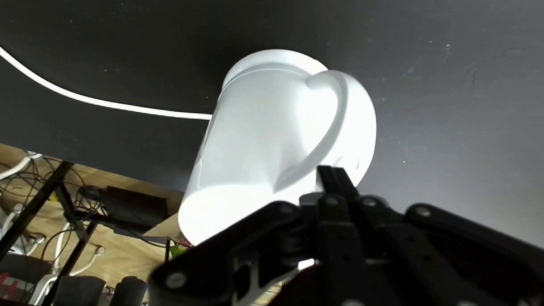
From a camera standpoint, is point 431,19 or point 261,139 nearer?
point 261,139

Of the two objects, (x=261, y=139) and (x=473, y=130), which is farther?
(x=473, y=130)

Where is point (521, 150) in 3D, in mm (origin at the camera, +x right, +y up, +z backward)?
(292, 3, -383)

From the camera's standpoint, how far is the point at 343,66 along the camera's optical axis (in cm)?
33.8

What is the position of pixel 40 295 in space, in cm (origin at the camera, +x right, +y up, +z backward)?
(-145.1, -89.0, -206.5)

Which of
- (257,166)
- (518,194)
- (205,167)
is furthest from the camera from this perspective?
(518,194)

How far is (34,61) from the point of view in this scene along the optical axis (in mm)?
391

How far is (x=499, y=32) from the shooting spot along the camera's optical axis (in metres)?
0.291

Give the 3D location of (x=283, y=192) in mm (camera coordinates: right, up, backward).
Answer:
(8, -25, -211)

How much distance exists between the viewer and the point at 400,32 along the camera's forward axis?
304 mm

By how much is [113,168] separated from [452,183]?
0.506m

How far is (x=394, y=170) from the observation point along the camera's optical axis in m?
0.439

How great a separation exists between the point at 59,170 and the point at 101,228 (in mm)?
836

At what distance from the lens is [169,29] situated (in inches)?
13.23

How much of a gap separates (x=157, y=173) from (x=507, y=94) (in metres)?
0.470

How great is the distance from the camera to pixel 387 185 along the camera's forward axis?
46.5 cm

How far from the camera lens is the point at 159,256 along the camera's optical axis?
8.971 feet

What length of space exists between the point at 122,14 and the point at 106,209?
203.0 cm

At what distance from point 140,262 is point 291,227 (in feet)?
10.324

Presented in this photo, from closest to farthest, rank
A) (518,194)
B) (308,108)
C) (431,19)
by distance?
(308,108), (431,19), (518,194)

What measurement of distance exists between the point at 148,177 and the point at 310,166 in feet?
1.301

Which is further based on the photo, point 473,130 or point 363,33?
point 473,130

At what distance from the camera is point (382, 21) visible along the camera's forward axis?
299 mm
